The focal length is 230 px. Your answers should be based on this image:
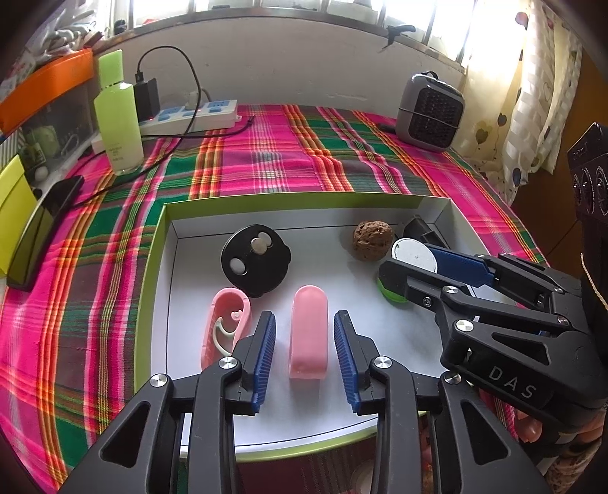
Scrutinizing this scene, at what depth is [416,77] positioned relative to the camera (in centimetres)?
25.6

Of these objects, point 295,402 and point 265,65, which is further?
point 265,65

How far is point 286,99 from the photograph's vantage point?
0.439 meters

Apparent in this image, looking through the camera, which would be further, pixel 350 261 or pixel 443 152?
pixel 443 152

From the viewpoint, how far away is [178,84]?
0.339m

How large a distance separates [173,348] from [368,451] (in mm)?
125

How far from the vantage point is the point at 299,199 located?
15.7cm

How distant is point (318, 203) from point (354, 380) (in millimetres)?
123

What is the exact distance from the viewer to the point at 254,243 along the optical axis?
131mm

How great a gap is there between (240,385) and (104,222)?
205 mm

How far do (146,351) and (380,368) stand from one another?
0.337ft

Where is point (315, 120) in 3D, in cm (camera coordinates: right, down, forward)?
(1.9, -22.8, 33.9)

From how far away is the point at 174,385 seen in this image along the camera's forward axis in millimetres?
67

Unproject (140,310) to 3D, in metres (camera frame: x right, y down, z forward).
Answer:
(-0.077, 0.025, 0.090)

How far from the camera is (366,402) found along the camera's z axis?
62 mm

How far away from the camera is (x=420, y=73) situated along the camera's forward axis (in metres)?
0.405

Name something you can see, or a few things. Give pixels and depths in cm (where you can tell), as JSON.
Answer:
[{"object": "phone", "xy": [42, 231]}, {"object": "pink case lid", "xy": [308, 336], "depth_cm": 10.8}, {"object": "power strip", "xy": [190, 114], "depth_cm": 26.6}, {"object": "brown walnut-like ball", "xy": [372, 240], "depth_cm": 15.1}, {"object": "green bottle", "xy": [118, 114]}, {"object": "grey heater", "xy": [431, 112], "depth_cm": 28.5}]
